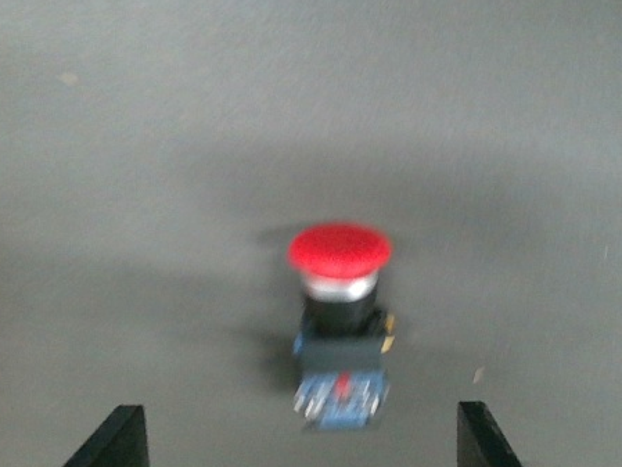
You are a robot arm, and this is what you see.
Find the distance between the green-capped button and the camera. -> I can't see the green-capped button here.
Point to the red capped button. -> (341, 315)
What distance is the spot at pixel (345, 294) from the camera at? -> 20.3cm
